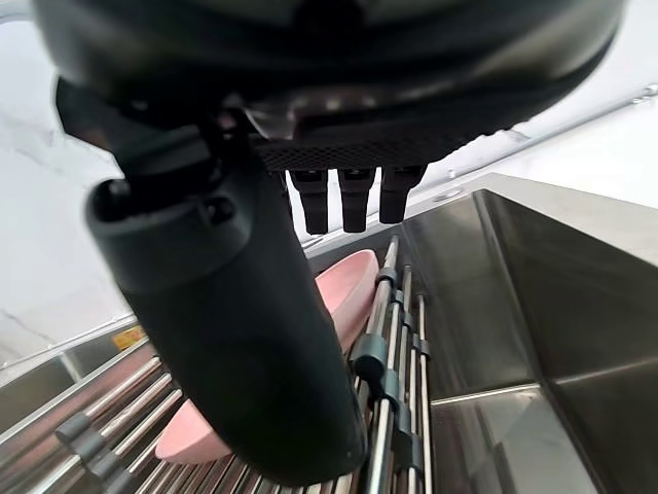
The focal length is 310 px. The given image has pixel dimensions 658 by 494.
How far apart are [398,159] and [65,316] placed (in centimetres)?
89.6

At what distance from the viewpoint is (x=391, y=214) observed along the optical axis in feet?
0.55

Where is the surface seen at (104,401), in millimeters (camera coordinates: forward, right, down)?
(252, -187, 122)

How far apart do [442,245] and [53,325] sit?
88.0 centimetres

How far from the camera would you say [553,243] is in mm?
160

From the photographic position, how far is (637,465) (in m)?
0.15

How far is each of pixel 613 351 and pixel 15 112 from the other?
2.778ft

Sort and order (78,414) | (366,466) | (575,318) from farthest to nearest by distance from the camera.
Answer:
(78,414), (575,318), (366,466)

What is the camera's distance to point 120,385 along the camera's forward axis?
27.0 centimetres

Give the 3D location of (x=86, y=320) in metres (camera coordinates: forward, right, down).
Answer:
(0.686, -0.546, 0.152)

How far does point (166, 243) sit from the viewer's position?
0.05 metres

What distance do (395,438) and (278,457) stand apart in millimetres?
76

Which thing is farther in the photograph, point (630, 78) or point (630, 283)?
point (630, 78)

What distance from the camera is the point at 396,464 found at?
0.396 feet

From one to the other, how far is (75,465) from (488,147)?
50.8 cm

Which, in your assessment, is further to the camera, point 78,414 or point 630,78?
point 630,78

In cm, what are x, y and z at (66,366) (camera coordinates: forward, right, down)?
(55.9, -48.4, 20.8)

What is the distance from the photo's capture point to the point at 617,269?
11.3 cm

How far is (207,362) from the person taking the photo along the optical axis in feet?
0.18

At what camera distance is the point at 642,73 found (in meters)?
0.34

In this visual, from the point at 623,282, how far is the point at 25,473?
0.34 meters

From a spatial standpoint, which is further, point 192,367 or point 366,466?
point 366,466

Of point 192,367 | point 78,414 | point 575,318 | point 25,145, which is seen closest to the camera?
point 192,367
